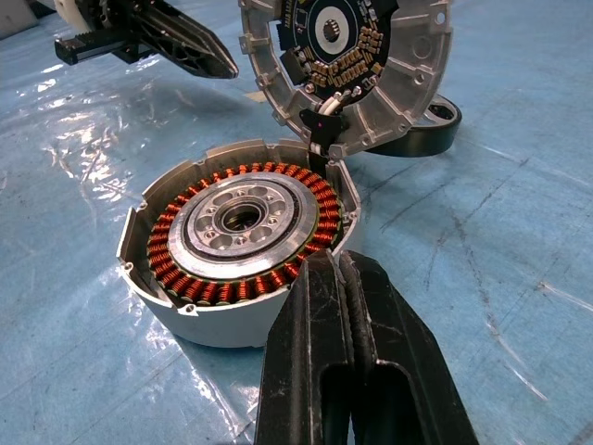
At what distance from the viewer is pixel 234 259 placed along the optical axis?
0.426 ft

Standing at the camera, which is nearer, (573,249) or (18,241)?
(573,249)

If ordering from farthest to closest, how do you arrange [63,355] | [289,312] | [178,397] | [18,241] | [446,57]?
[18,241], [63,355], [178,397], [446,57], [289,312]

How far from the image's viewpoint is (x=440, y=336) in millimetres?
123

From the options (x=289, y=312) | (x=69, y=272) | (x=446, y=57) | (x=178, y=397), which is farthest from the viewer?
(x=69, y=272)

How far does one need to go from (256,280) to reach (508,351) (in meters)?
0.09

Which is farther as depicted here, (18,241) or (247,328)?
(18,241)

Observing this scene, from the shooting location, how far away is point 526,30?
26.3cm

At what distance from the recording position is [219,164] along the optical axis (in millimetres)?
172

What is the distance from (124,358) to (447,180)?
16.1cm

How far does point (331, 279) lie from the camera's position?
0.256 feet

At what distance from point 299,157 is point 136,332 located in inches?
4.04

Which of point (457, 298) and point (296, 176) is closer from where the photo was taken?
point (457, 298)

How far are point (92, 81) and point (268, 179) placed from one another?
1.085 feet

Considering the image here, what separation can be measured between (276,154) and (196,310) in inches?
3.44

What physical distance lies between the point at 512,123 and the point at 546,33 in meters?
0.12

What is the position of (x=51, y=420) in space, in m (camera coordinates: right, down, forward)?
(-0.086, 0.071, 0.130)

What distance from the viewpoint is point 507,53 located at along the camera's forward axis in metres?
0.24

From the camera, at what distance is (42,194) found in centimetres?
24.2

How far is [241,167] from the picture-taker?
0.17 metres

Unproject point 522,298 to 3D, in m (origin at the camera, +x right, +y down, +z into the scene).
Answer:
(0.081, 0.026, 0.126)

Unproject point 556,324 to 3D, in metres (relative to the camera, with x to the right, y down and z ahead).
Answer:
(0.087, 0.033, 0.117)

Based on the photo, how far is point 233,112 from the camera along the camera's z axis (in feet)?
0.87
